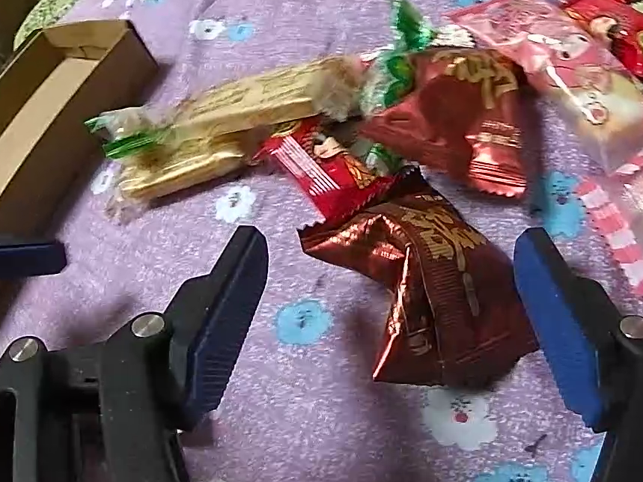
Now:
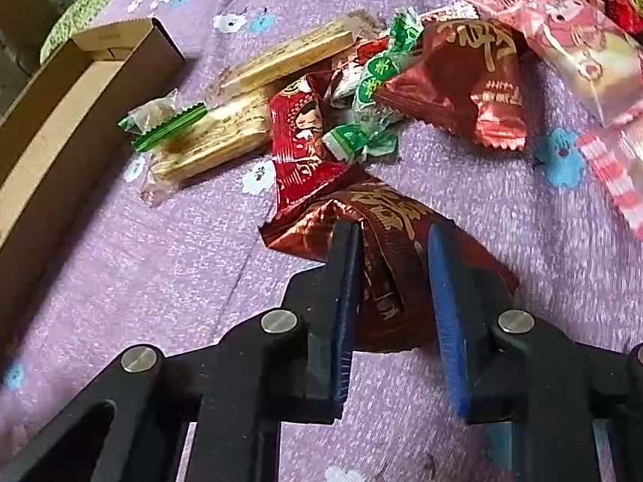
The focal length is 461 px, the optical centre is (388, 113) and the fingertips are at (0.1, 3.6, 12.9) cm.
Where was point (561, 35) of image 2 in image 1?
[566, 74]
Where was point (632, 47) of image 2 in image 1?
[638, 90]
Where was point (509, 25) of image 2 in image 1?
[510, 58]
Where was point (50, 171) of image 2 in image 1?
[22, 167]
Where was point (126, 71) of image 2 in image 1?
[99, 72]
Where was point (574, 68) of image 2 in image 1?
[578, 110]
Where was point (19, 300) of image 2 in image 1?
out of view
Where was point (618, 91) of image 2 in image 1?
[623, 138]
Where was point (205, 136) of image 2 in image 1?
[177, 154]
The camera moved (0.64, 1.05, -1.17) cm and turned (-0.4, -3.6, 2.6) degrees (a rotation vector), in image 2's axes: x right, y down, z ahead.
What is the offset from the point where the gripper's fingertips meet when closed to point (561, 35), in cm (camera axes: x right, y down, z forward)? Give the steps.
Same point in image 1: (566, 74)
Lens distortion: small
With the camera's turn undone = (566, 74) rotated by (0.4, 3.6, -2.6) degrees = (598, 61)
Shift in x = 598 - 561 = 37 px
Pixels from centre = 598 - 388 = 210 px
Depth = (focal length * move right - pixels from centre * move ahead) / shift = (461 * 0.64 - 210 * (-1.17)) / 37 = (295.04 - (-245.7)) / 37 = 540.74 / 37 = 14.6 cm
Right of the camera ~ 5.8 cm
Down from the camera ~ -2.6 cm
From the fingertips = (right, down, depth) - fingertips = (5.8, -2.6, 14.6) - (0.1, 3.6, 12.9) = (5.7, -6.2, 1.7) cm
Between the fingers? no
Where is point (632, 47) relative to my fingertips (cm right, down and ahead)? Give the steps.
Same point in image 1: (638, 90)
Lens distortion: noticeable, but triangulation still works here
With the camera's turn undone = (638, 90) rotated by (0.4, 3.6, -2.6) degrees = (676, 73)
Shift in x = 676 - 632 = 44 px
Pixels from centre = 676 - 388 = 288 px
Depth = (focal length * move right - pixels from centre * move ahead) / shift = (461 * 0.64 - 288 * (-1.17)) / 44 = (295.04 - (-336.96)) / 44 = 632 / 44 = 14.4 cm
Right of the camera ~ 8.5 cm
Down from the camera ~ -2.3 cm
From the fingertips = (right, down, depth) - fingertips = (8.5, -2.3, 14.4) - (0.1, 3.6, 12.9) = (8.4, -5.9, 1.5) cm
Between the fingers? no
